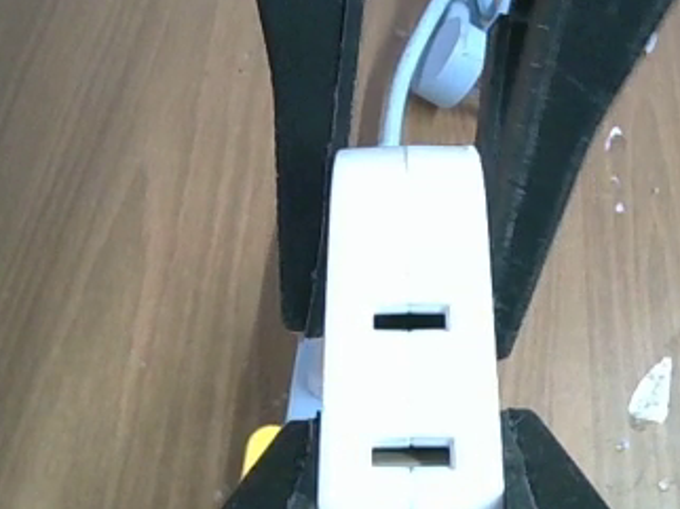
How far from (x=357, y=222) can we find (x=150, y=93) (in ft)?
0.89

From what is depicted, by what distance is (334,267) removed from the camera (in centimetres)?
8.3

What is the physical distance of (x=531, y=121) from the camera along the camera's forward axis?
101mm

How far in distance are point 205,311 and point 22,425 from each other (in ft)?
0.22

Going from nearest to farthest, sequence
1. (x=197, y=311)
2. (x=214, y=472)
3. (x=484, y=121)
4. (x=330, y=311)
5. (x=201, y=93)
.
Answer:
1. (x=330, y=311)
2. (x=484, y=121)
3. (x=214, y=472)
4. (x=197, y=311)
5. (x=201, y=93)

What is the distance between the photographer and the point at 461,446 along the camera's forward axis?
0.07m

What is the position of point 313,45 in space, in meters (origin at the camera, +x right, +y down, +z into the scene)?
(-0.003, -0.025, 0.099)

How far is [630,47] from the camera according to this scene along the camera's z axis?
97 millimetres

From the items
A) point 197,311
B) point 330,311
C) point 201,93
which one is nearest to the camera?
point 330,311

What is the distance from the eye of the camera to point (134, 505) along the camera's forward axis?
10.45 inches

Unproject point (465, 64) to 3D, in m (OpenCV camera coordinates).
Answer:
(0.050, -0.076, 0.323)

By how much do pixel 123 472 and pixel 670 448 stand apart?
7.20 inches

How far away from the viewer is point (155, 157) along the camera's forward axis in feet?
1.06

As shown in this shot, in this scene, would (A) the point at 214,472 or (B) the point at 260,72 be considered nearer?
(A) the point at 214,472

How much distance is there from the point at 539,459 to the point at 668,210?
28.3 cm

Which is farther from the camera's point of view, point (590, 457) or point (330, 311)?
point (590, 457)

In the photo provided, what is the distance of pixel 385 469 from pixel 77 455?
0.22 metres

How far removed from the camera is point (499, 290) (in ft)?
0.36

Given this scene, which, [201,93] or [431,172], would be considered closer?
[431,172]

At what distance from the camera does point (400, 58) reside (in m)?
0.36

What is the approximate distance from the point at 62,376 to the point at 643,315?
20.8 centimetres

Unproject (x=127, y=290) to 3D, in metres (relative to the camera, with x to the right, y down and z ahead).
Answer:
(-0.073, 0.012, 0.297)

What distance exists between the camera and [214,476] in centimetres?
27.2
